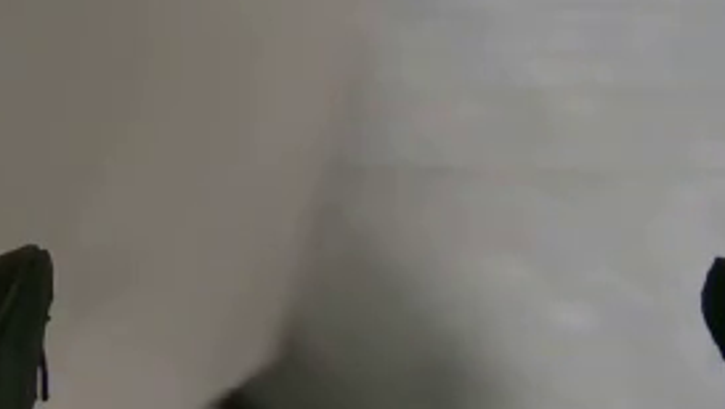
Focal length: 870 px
Prompt: Looking at this photo, what's the depth of point x=418, y=224? [metres]
Response: 0.775

Prompt: What's the range from the camera to point x=420, y=216? [metres]
Response: 0.776

Prompt: What's the distance to point x=582, y=386 from the camera position? [metres]
Response: 0.776

Prompt: What distance separates point x=606, y=389 from the camera? [metres]
Response: 0.774

Prompt: What's the distance to point x=325, y=269 from the camera position? [metres]
Response: 0.776

Prompt: What's the depth to point x=620, y=397? [metres]
Response: 0.774

